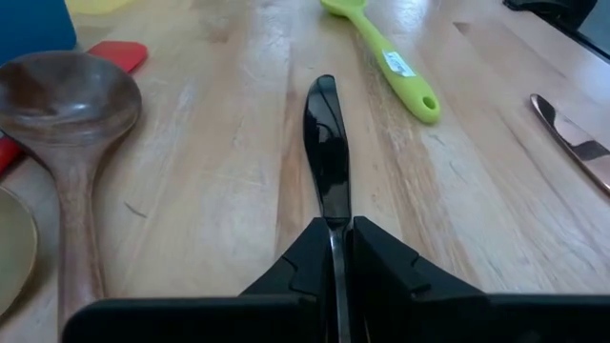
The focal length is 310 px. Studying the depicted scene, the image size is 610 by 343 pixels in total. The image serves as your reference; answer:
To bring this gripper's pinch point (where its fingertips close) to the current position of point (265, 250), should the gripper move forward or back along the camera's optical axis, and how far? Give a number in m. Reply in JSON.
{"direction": "forward", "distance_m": 0.030}

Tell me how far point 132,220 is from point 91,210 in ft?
0.06

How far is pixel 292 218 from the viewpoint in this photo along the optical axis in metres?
0.15

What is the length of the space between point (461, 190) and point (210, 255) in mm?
137

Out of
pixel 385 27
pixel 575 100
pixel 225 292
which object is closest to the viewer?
pixel 225 292

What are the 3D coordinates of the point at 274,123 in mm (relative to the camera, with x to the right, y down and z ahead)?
(-22, -34, 206)

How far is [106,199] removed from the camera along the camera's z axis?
15.7 centimetres

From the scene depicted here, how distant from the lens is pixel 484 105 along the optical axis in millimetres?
235

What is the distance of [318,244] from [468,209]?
11.4 centimetres

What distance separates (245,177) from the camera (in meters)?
0.17

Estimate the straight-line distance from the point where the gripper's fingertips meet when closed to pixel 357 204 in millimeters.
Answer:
55

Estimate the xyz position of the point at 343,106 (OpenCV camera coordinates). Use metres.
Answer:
(0.026, -0.050, 0.225)

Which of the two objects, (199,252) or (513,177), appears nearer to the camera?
(199,252)

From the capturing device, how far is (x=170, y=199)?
0.16m

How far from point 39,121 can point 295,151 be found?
135mm

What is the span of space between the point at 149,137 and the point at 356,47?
0.676ft

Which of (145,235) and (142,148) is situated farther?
(142,148)

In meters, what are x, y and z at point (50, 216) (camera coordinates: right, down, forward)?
(-0.123, 0.020, 0.146)

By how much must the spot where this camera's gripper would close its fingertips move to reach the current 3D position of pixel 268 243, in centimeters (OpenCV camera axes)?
(-2.8, 1.3, 3.3)

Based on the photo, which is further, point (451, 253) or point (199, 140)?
point (199, 140)

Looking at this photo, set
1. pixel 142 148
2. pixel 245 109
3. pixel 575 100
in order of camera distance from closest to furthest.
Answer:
pixel 142 148 < pixel 245 109 < pixel 575 100

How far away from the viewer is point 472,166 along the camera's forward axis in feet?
0.61

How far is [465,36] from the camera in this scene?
32.5 cm

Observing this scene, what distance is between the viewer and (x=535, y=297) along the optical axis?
0.04 metres

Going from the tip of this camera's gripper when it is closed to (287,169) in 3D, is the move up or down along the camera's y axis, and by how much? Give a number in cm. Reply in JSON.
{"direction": "up", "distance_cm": 2.2}

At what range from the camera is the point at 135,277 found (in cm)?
12.9

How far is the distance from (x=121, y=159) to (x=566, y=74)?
366mm
